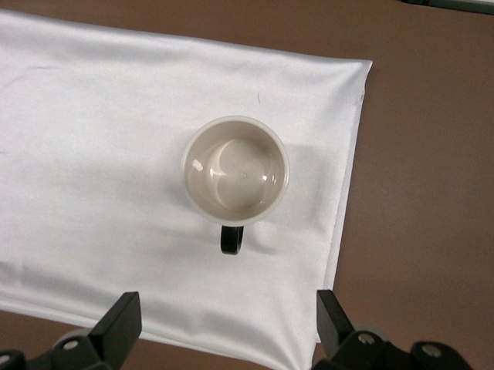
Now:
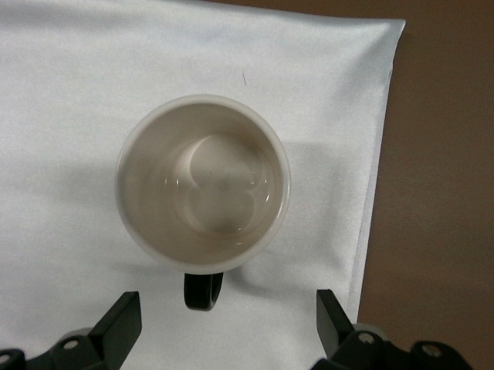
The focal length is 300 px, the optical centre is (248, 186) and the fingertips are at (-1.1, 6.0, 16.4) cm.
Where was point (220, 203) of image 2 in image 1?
[241, 187]
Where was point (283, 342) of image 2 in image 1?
[283, 285]
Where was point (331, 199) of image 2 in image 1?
[319, 185]
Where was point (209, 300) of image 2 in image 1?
[236, 247]
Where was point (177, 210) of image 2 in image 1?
[210, 190]
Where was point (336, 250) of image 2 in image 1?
[321, 220]
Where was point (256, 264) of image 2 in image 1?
[265, 231]
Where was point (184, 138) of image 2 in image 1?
[217, 141]
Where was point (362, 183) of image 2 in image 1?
[340, 174]
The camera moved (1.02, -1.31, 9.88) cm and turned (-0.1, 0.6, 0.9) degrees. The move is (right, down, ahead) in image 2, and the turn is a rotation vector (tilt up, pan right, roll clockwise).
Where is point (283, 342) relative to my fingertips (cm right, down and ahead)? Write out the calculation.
Same point in image 1: (283, 285)
Lens distortion: small
Corrected for the turn = (283, 285) rotated by (0.1, -0.6, -0.9) degrees = (281, 284)
Shift in y = 284 − 342 = -58 px
Pixels from centre = 284 − 186 = 98 px
Depth = (focal length × move down − pixels from centre × move ahead) ÷ shift = (300 × (-1.31) − 98 × 9.88) ÷ (-58) = (-393 − 968.24) ÷ (-58) = -1361.24 ÷ (-58) = 23.5 cm
Right of the camera ≈ 2.8 cm
Down from the camera ≈ 12.4 cm
From the fingertips = (right, down, depth) − fingertips = (2.8, 12.4, 23.5) − (-1.1, 6.0, 16.4) = (3.9, 6.4, 7.1) cm
Between the fingers? no
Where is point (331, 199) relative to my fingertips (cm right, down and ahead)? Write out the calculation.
Same point in image 1: (319, 185)
Lens distortion: small
Corrected for the turn = (319, 185) rotated by (0.1, -0.6, -0.9) degrees = (316, 183)
Shift in y = 183 − 199 = -16 px
Pixels from centre = 183 − 186 = -3 px
Depth = (focal length × move down − pixels from centre × move ahead) ÷ shift = (300 × (-1.31) − (-3) × 9.88) ÷ (-16) = (-393 − (-29.64)) ÷ (-16) = -363.36 ÷ (-16) = 22.7 cm
Right of the camera = (x − centre x) × depth ÷ focal length = (331 − 248) × 22.7 ÷ 300 = 6.3 cm
Down from the camera = (y − centre y) × depth ÷ focal length = (199 − 186) × 22.7 ÷ 300 = 1.0 cm
From the fingertips = (right, down, depth) − fingertips = (6.3, 1.0, 22.7) − (-1.1, 6.0, 16.4) = (7.4, -5.0, 6.3) cm
Between the fingers? no
